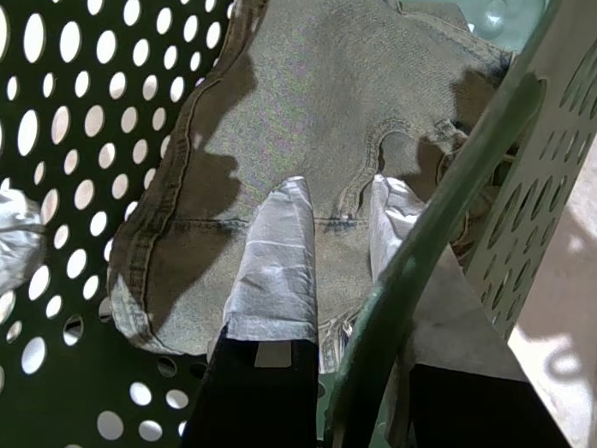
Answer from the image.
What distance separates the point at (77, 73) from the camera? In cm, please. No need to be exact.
20 cm

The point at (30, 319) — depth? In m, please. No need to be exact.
0.21 m

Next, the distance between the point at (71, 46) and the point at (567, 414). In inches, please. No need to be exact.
23 in

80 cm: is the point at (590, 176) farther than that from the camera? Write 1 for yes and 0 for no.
0

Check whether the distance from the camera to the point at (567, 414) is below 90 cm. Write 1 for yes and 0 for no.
1

